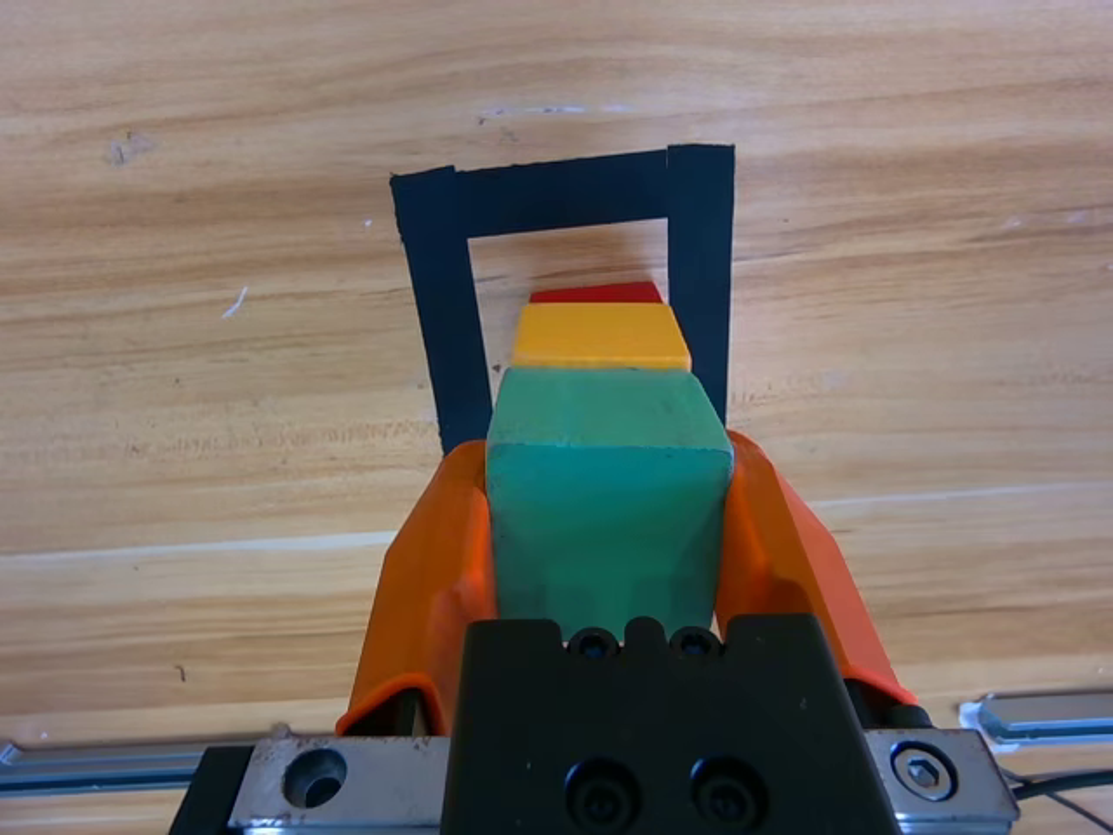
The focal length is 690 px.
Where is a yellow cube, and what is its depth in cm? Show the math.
Location: (595, 336)
Opposite edges: (515, 336), (682, 336)
Apparent span = 682 − 515 = 167 px
True span ≈ 3.8 cm
Depth = focal length × true span ÷ apparent span = 690 × 3.8 ÷ 167 = 15.7 cm
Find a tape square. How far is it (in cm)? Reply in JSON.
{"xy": [437, 313], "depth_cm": 22.5}
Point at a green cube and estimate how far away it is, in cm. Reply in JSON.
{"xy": [607, 496], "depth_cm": 11.9}
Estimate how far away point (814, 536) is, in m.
0.106
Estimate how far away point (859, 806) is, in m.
0.061
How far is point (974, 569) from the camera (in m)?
0.273
